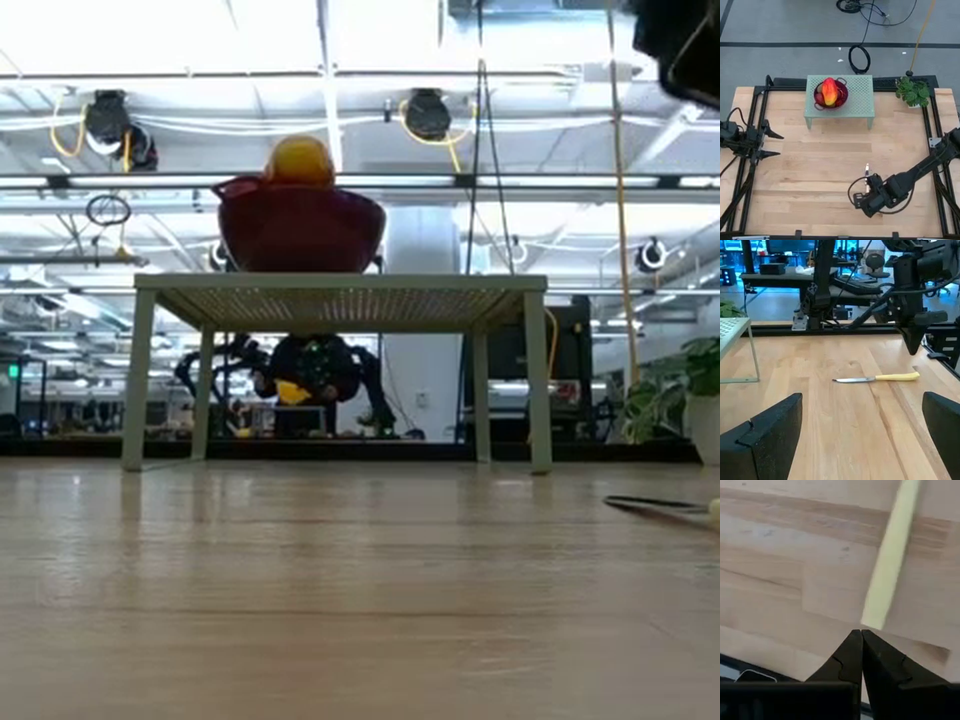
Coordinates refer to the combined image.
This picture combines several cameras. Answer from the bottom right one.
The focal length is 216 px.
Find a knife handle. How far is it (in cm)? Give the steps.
Pixel: (892, 553)
Edge pixels: (879, 549), (905, 556)
Span in pixels = √((905 − 879)² + (556 − 549)²) = 27 px
Actual span ≈ 2.0 cm
Distance from the camera = focal length × actual span ÷ span in pixels = 216 × 2.0 ÷ 27 = 16.0 cm
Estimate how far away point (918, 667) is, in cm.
6.6
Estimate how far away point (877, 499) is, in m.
0.15
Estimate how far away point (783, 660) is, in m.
0.25
